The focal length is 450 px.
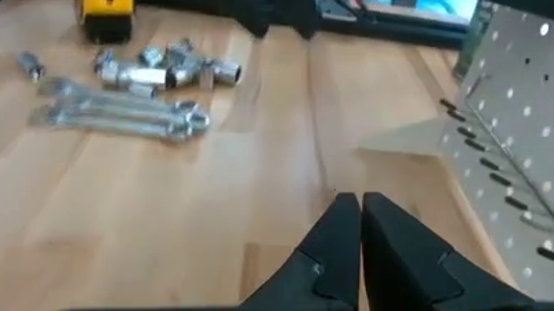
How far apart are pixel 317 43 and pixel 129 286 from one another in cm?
42.2

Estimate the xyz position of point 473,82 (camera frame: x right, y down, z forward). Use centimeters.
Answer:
(16.5, -6.2, 36.0)

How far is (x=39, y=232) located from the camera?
293mm

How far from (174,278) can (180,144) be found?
13.5cm

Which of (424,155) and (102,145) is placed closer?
(102,145)

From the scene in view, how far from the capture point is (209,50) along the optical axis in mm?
536

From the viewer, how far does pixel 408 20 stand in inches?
26.45

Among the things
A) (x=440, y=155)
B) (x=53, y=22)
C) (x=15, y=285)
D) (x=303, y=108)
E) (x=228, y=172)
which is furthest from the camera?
(x=53, y=22)

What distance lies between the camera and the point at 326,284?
6.4 cm

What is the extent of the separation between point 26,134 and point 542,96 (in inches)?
14.87

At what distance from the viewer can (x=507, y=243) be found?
11.65 inches

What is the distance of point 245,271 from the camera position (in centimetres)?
28.5

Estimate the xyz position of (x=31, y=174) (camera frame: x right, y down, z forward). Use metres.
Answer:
(-0.168, 0.013, 0.334)

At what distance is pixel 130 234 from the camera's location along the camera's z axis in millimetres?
300

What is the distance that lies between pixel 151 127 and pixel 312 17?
20.2 cm

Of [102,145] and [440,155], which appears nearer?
[102,145]

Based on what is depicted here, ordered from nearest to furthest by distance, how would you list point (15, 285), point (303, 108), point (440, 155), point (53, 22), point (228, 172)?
point (15, 285) < point (228, 172) < point (440, 155) < point (303, 108) < point (53, 22)

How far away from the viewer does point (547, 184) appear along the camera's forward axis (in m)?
0.26

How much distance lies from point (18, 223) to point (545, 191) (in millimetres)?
327

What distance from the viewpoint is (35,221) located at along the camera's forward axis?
30.0 centimetres

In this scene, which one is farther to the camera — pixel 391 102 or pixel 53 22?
pixel 53 22

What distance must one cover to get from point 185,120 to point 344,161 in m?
0.14

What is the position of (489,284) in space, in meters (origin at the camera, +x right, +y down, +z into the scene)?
(0.031, 0.019, 0.062)
